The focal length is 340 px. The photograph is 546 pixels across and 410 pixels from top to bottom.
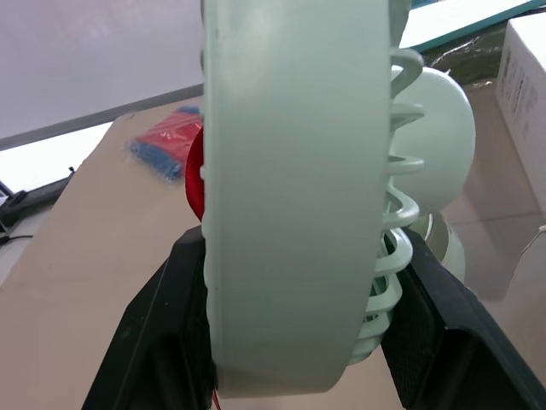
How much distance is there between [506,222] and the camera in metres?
0.271

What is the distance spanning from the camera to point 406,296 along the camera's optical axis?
0.066 metres

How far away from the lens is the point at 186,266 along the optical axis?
0.219 ft

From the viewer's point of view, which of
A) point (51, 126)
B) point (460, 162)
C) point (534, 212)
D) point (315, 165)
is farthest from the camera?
point (51, 126)

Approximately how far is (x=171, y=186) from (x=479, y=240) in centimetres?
34.1

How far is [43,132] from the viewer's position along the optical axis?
781mm

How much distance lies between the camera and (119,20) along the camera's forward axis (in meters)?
0.618

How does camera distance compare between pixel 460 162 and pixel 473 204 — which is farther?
pixel 473 204

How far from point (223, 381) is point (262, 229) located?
3.4 cm

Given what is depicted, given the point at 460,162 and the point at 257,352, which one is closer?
the point at 257,352

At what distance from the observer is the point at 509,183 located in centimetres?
29.8

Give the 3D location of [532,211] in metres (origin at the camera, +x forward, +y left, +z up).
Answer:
(0.272, -0.216, -0.005)

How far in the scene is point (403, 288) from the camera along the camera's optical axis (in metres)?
0.067

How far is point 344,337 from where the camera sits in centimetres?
6.1

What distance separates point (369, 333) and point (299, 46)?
0.182 ft

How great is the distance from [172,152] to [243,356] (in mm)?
411

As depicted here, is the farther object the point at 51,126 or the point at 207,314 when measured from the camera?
the point at 51,126

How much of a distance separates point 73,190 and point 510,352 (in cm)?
55.3

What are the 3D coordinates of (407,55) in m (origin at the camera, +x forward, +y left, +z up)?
(0.065, -0.027, 0.030)

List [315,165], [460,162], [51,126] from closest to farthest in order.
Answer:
[315,165] < [460,162] < [51,126]

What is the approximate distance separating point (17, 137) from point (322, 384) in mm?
967

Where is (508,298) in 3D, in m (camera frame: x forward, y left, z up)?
(0.228, -0.164, -0.065)

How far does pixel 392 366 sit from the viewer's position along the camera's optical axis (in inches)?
2.81
